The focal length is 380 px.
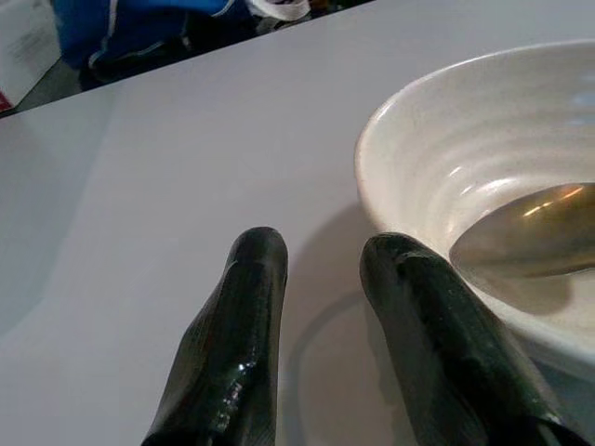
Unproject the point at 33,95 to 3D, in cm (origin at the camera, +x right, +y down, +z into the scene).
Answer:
(-39.7, -18.6, 56.2)

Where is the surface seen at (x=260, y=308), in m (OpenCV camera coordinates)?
(-0.007, 0.016, 0.067)

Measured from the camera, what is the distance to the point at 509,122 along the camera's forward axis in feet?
0.558

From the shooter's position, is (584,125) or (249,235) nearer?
(249,235)

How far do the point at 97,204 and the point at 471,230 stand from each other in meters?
0.240

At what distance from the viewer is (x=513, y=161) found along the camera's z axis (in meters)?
0.172

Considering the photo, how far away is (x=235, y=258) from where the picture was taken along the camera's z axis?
0.273 feet

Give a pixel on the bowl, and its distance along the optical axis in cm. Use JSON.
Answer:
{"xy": [484, 140], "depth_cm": 17.2}

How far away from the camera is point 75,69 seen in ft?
1.894

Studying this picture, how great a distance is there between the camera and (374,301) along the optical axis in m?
0.093

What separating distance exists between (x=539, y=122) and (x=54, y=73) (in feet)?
2.282

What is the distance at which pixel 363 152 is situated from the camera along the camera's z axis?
13.4 cm

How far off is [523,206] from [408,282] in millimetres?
112

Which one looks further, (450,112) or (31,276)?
(31,276)

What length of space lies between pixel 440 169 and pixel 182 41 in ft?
1.691

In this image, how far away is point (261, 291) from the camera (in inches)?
2.80

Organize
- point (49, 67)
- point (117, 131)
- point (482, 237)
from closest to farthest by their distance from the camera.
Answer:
1. point (482, 237)
2. point (117, 131)
3. point (49, 67)

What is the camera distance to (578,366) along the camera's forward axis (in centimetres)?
8.0
